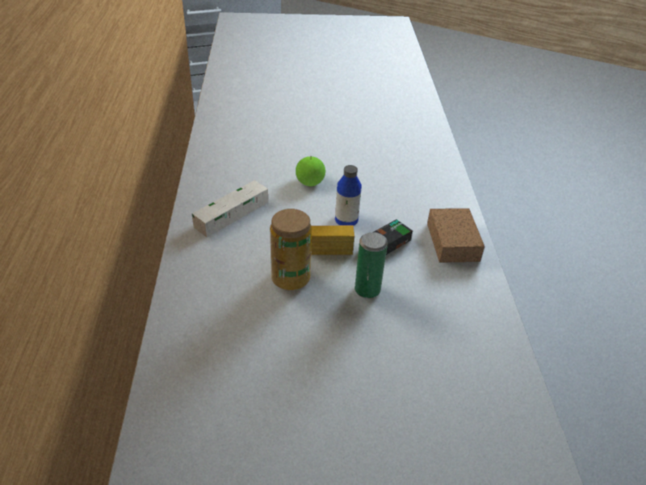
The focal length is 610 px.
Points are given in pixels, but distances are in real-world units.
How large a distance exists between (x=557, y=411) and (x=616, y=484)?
0.787 ft

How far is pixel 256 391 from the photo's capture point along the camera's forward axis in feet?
3.399

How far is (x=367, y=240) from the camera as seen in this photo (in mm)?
1137

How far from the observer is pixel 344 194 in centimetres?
131.6

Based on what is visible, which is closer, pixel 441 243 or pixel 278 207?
pixel 441 243

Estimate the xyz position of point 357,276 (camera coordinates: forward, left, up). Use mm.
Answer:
(1187, -67, -65)

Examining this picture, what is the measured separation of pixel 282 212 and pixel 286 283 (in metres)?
0.142

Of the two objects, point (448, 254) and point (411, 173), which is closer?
point (448, 254)

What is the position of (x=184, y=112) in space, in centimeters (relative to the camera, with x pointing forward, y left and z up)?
(233.1, 53.0, 49.6)

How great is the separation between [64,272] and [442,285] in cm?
72.5

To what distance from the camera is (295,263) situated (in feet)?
3.819

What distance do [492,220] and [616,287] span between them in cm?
51.9

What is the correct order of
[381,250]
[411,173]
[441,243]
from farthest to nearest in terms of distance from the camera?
[411,173], [441,243], [381,250]

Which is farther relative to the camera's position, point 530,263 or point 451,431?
point 530,263

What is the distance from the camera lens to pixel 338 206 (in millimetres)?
1347

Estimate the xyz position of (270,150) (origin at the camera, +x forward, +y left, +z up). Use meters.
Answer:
(1.596, 0.139, 0.240)

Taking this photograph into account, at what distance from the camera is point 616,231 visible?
2.430 m

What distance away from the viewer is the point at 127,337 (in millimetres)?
1528

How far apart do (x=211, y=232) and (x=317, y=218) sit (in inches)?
9.55

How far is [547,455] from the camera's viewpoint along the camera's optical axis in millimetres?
967

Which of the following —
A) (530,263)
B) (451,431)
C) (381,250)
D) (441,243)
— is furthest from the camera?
(530,263)

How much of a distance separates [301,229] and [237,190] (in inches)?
12.82

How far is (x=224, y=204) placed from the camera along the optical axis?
135.3 cm
